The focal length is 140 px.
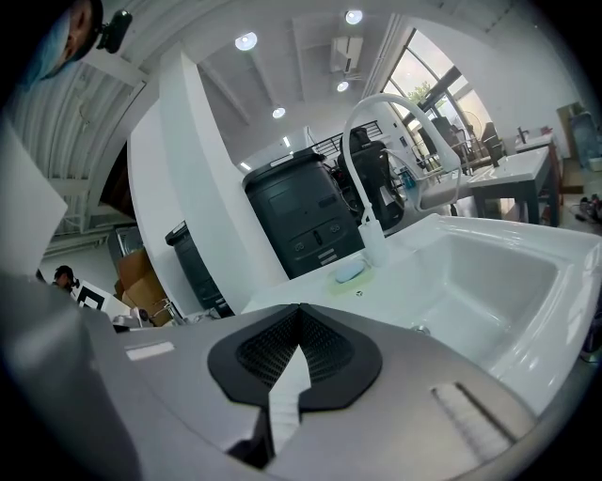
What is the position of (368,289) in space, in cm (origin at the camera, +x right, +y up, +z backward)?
(16.7, -13.4, -32.3)

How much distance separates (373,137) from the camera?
4.852 meters

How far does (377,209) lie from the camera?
1064 millimetres

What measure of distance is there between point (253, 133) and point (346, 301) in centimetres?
623.1

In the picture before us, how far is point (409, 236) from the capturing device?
359 millimetres

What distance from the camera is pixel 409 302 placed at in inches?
11.67

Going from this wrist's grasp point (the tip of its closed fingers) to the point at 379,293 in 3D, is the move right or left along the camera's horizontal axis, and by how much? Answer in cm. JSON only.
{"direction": "right", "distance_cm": 20.4}

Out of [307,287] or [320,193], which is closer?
[307,287]

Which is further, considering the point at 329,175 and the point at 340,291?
the point at 329,175

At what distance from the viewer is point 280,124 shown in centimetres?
469.2

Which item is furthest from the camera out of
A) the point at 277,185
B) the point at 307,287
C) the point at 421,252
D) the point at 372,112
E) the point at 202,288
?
the point at 372,112

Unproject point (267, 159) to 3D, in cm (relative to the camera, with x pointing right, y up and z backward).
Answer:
(-130.8, 301.2, -509.6)

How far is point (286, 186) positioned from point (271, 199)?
110 millimetres

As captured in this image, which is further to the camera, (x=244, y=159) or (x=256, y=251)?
(x=244, y=159)

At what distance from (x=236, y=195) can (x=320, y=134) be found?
588.7cm

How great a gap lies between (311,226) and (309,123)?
598.6 cm

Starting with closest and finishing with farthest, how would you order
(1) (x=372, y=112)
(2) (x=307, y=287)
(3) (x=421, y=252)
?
1. (3) (x=421, y=252)
2. (2) (x=307, y=287)
3. (1) (x=372, y=112)

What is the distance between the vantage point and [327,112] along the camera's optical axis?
15.263ft

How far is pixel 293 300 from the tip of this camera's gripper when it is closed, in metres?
0.308

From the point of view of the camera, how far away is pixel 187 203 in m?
0.471

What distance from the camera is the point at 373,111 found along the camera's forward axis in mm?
4437

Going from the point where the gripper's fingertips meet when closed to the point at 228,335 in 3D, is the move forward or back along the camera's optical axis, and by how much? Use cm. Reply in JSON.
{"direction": "back", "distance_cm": 4.8}

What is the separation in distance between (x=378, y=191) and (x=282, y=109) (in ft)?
19.112

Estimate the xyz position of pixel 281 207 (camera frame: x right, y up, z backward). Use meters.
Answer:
(-0.105, 0.157, -0.755)

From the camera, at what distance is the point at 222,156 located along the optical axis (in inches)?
23.57

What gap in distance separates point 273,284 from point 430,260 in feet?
1.741

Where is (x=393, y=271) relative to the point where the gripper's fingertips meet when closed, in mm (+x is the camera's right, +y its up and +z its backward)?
(236, -36, -205)
